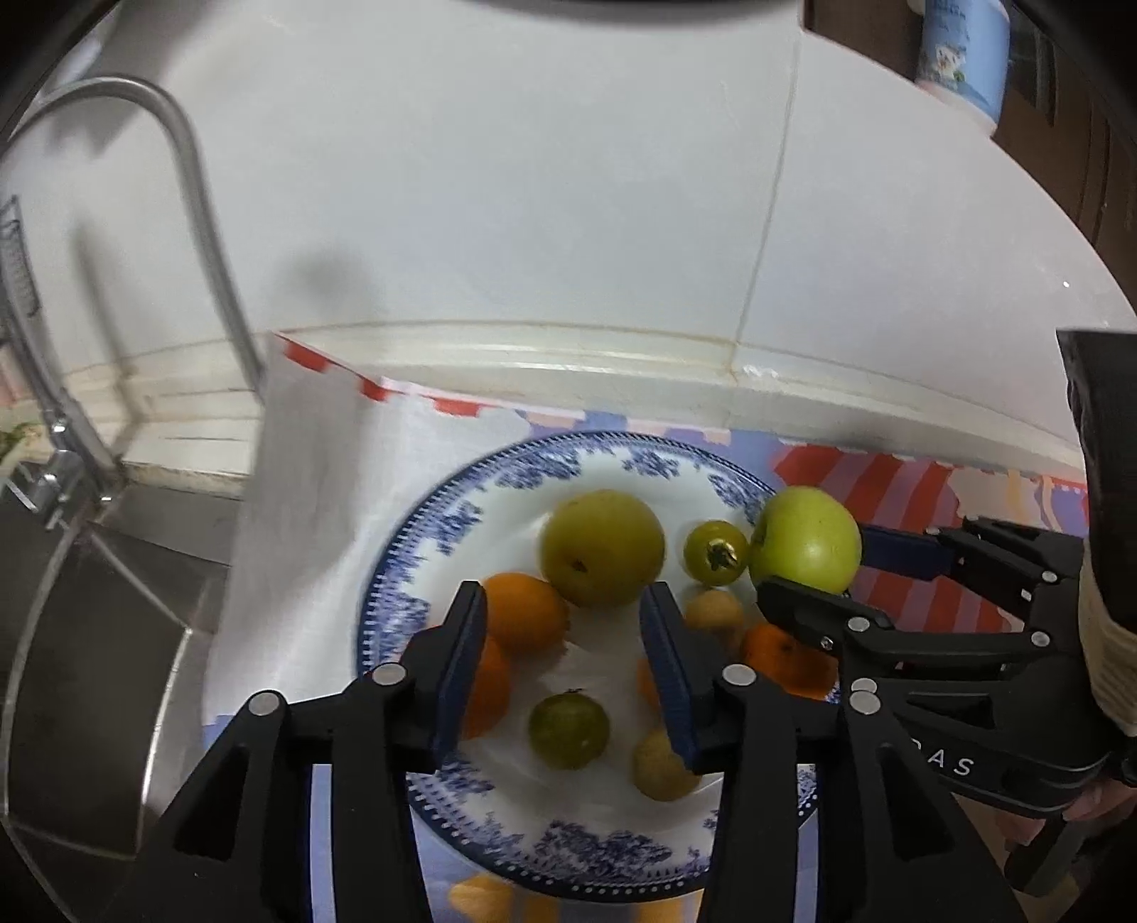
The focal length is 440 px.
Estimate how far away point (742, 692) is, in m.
0.071
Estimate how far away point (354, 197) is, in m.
0.169
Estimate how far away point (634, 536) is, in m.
0.158
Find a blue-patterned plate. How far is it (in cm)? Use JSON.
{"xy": [455, 525], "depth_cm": 19.7}
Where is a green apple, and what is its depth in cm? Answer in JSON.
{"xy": [806, 539], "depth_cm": 13.9}
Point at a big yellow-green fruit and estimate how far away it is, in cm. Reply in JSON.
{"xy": [602, 547], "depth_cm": 15.4}
